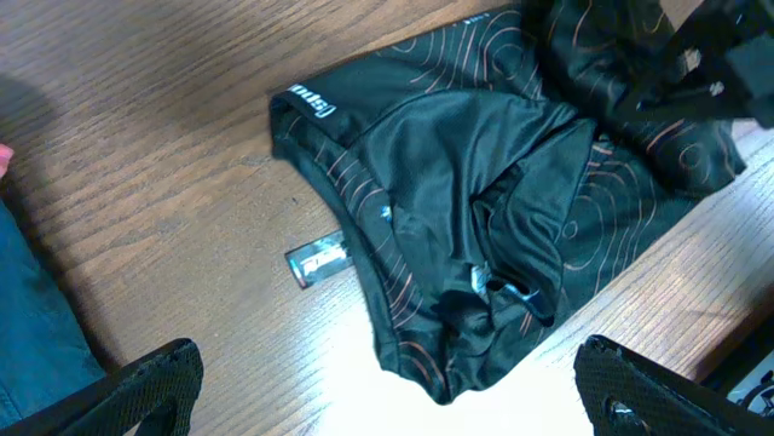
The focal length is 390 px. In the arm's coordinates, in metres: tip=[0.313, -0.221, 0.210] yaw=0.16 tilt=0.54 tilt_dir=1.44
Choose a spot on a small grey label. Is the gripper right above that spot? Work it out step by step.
Small grey label: pixel (317, 262)
Going straight down, the gripper lands at: (341, 277)
Offset right in the image ≈ -0.019 m
Offset up in the image ≈ 0.012 m
Image right, in the arm's axes = (cos(yaw), sin(yaw)) = (cos(0.16), sin(0.16)) = (0.987, 0.159)
Image up, in the arm's axes = (-sin(yaw), cos(yaw)) = (-0.159, 0.987)
Move = offset right × image right + offset up × image up = -0.019 × (0.987, 0.159) + 0.012 × (-0.159, 0.987) = (-0.021, 0.009) m
Target = tip + move = (0.313, -0.221) + (-0.021, 0.009) = (0.292, -0.212) m
Length of the move = √((-0.021)² + 0.009²) = 0.023 m
Lined up (within 0.02 m)? 0.023 ≥ 0.02, so no
